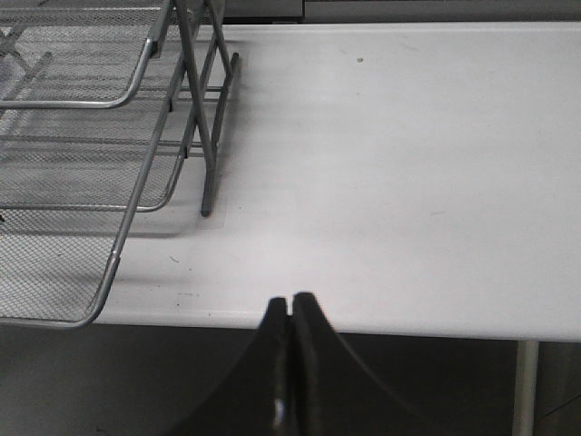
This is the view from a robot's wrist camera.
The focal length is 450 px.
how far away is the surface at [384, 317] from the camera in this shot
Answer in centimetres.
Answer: 40.7
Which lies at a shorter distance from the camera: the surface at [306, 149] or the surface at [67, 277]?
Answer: surface at [67, 277]
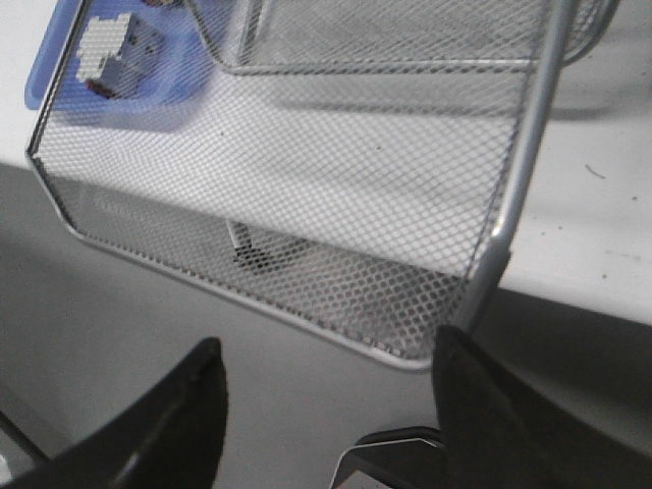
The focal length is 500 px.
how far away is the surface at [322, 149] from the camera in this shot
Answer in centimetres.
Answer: 33.0
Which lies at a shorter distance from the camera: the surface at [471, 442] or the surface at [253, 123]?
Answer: surface at [471, 442]
